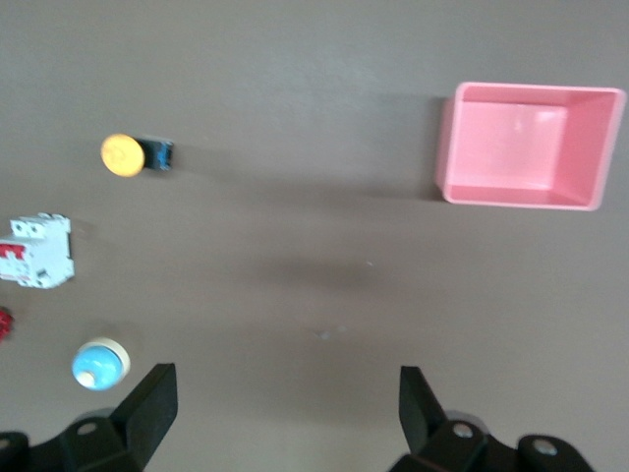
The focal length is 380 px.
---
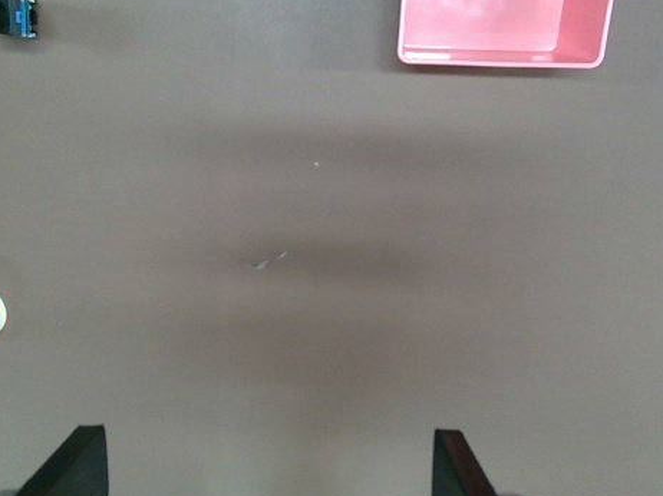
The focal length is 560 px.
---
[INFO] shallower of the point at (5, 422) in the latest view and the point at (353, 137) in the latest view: the point at (353, 137) in the latest view
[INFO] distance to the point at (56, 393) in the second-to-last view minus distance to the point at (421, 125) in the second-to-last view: 11.1 centimetres
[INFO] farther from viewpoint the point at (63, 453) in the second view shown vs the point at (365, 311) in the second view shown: the point at (365, 311) in the second view shown
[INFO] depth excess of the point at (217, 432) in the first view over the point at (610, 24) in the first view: 14.8 centimetres
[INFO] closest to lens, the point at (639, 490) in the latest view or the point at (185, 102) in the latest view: the point at (185, 102) in the latest view
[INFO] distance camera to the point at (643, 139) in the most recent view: 48.2 centimetres
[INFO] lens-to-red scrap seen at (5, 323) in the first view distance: 48.0 centimetres
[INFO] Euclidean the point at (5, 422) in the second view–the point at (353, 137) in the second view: 48.2 centimetres
